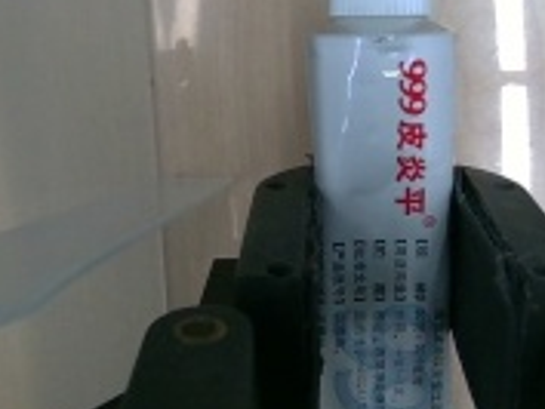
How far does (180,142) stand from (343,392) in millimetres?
65

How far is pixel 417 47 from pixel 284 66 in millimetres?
51

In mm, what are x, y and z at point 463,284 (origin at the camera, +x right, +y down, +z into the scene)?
(27, 11, 91)

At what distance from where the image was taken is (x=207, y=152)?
13.8 centimetres

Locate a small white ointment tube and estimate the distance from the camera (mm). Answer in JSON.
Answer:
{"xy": [380, 259], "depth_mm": 93}

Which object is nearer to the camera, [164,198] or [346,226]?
[346,226]

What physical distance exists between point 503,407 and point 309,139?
0.072m

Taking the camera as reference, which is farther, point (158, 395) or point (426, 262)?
point (426, 262)

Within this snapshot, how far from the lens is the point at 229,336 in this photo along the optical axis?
0.234 feet

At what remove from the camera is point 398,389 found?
95 mm

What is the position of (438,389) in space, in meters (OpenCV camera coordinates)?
(0.024, 0.027, 0.096)

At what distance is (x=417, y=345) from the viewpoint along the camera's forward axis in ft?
0.309

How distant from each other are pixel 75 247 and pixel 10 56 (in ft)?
0.135

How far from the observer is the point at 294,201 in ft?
0.304

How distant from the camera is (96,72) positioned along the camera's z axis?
13.8 centimetres

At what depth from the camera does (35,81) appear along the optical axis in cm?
14.0

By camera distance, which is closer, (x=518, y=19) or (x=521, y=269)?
(x=521, y=269)

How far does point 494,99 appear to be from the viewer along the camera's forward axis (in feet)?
0.426
